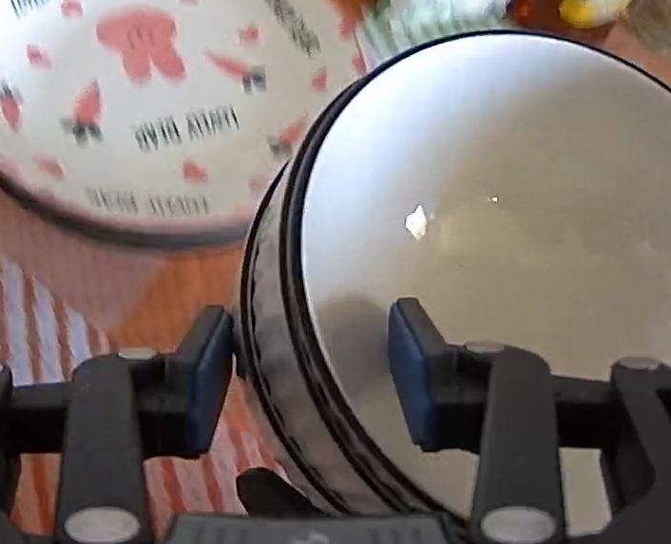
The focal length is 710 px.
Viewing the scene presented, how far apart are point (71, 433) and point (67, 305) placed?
0.23 m

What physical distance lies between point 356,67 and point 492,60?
185 millimetres

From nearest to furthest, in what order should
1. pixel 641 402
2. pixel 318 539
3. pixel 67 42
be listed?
1. pixel 318 539
2. pixel 641 402
3. pixel 67 42

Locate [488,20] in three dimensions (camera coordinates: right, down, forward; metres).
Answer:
(0.110, -0.174, 0.469)

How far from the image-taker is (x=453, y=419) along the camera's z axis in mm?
105

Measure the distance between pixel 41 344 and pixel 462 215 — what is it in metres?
0.19

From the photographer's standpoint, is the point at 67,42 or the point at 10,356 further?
the point at 67,42

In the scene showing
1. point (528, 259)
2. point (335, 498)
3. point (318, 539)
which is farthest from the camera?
point (528, 259)

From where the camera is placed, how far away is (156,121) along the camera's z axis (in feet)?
1.08

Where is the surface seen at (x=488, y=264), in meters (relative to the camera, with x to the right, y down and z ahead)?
(0.041, -0.001, 0.188)

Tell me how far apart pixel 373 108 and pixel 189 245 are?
0.14m

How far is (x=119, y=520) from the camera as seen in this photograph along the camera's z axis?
0.07 metres

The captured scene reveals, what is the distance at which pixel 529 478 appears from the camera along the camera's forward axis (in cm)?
7.3

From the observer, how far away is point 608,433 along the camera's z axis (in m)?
0.10

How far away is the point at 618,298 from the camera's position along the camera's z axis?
0.18 metres

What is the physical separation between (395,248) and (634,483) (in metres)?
0.10

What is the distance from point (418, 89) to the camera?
167 millimetres

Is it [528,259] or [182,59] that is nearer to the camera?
[528,259]

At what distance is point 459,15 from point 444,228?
1.004 ft

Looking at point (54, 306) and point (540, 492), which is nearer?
point (540, 492)

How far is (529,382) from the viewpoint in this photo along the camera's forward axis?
96 millimetres

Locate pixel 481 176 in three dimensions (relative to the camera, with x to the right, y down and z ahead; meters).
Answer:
(0.039, -0.025, 0.185)

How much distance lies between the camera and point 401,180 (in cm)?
17.5
